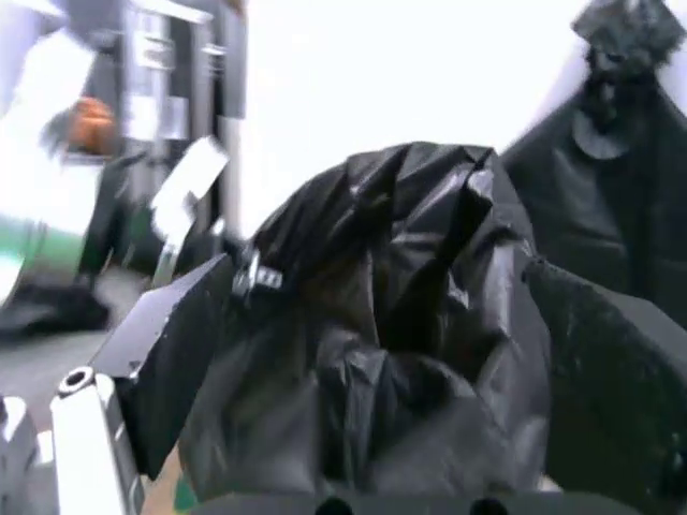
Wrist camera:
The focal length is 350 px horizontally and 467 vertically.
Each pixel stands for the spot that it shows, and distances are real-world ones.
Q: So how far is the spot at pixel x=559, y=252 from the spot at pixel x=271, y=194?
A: Looks like 0.611 m.
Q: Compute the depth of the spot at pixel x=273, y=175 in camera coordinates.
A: About 0.821 m from the camera.
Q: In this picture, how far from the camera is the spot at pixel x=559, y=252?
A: Close to 0.388 m.
